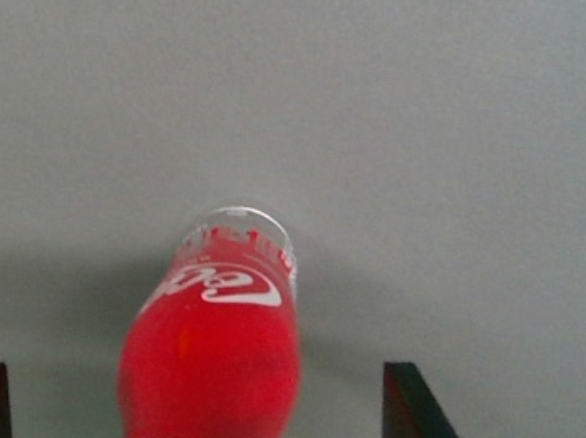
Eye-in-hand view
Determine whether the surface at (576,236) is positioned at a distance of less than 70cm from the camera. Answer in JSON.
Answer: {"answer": true}
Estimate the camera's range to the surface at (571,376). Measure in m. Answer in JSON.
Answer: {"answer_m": 0.312}
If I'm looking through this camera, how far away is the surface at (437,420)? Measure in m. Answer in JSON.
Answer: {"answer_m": 0.118}
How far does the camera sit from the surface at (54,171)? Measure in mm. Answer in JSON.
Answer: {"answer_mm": 279}
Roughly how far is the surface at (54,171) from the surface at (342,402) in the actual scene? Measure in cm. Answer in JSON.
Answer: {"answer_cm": 16.9}
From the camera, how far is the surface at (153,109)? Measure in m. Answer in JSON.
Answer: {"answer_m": 0.275}
